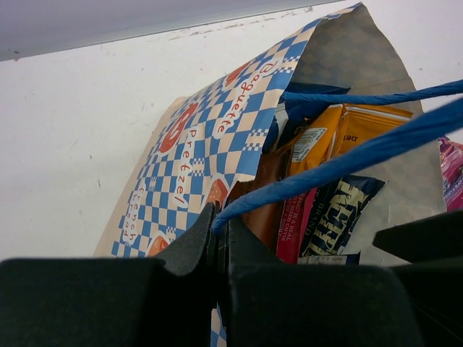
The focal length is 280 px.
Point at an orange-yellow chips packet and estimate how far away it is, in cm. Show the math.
Position in the image: (311, 147)
Edge pixels: (302, 133), (329, 146)
Span in the image = √((329 - 302)² + (146 - 133)²) = 30 px
Physical span ≈ 2.5 cm
Depth = focal length · physical span / span in the image = 280 · 2.5 / 30 = 23.3 cm
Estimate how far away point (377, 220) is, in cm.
30.4
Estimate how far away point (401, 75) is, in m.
0.214
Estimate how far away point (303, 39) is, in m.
0.160
